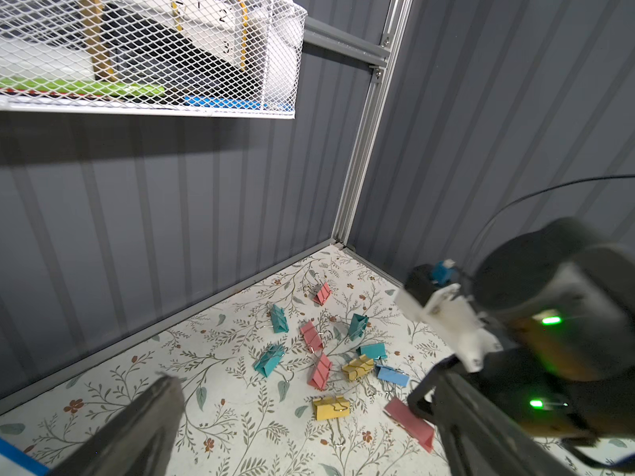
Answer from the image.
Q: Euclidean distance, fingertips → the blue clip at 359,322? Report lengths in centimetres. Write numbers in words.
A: Forty-two centimetres
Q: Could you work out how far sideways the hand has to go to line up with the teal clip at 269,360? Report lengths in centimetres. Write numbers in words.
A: Six centimetres left
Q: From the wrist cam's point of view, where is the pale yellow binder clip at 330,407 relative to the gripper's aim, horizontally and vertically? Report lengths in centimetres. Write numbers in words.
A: Four centimetres right / twenty-nine centimetres down
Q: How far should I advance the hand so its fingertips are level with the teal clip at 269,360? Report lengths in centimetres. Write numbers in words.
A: Twenty-four centimetres
